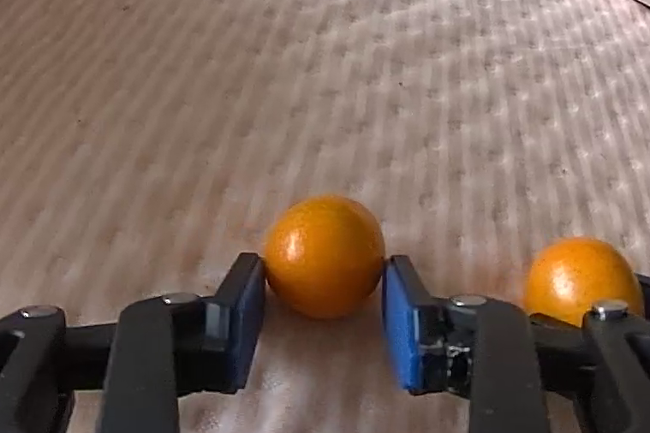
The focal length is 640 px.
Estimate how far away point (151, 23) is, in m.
0.265
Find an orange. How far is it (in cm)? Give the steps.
Position in the image: (324, 251)
Endpoints: (288, 306), (361, 204)
Span in the image = √((361 - 288)² + (306 - 204)²) = 125 px
Actual span ≈ 3.1 cm
Distance from the camera = focal length × actual span / span in the image = 640 × 3.1 / 125 = 15.9 cm
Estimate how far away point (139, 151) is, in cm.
20.7
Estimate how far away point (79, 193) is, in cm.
18.8
